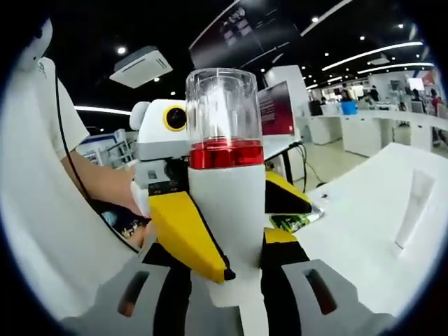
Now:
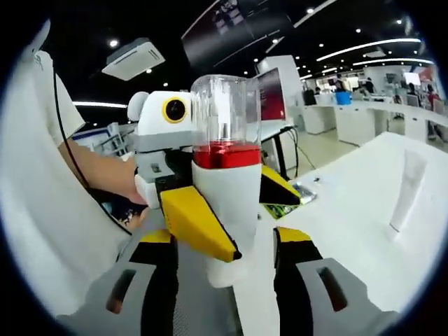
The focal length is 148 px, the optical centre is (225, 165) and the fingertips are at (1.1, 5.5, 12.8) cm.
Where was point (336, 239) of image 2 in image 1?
[341, 256]
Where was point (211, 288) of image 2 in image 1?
[214, 306]
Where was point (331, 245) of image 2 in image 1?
[336, 262]
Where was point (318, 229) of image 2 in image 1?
[325, 245]
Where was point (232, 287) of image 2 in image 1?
[238, 306]
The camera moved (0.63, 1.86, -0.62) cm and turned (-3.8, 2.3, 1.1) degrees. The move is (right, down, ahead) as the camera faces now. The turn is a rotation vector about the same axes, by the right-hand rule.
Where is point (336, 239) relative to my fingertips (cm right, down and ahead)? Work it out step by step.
Same point in image 1: (341, 256)
Lens distortion: too large to triangulate
Estimated depth ≈ 22.1 cm
Right of the camera ≈ 23.8 cm
Down from the camera ≈ 15.8 cm
From the fingertips = (right, down, depth) − fingertips = (23.8, 15.8, 22.1) − (1.1, 5.5, 12.8) = (22.7, 10.3, 9.3) cm
Between the fingers? no
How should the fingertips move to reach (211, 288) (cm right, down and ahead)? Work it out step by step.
Same point in image 1: (214, 306)
Lens distortion: too large to triangulate
Estimated depth ≈ 21.8 cm
Right of the camera ≈ -2.9 cm
Down from the camera ≈ 24.4 cm
From the fingertips = (right, down, depth) − fingertips = (-2.9, 24.4, 21.8) − (1.1, 5.5, 12.8) = (-4.0, 18.9, 9.0) cm
Between the fingers? no
